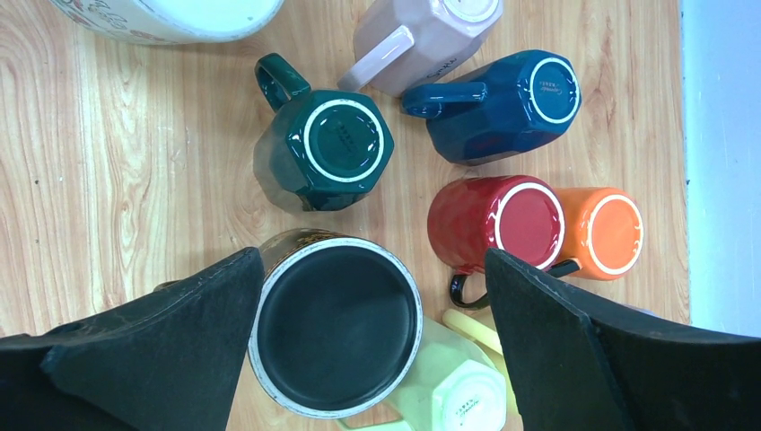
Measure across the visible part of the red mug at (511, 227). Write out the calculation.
Actual size ≈ 11.1 cm
Edges: (438, 256), (561, 209)
Size in pixels = √((561 - 438)² + (256 - 209)²) = 132 px
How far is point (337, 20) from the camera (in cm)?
32.9
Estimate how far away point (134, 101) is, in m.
0.27
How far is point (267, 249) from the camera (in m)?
0.27
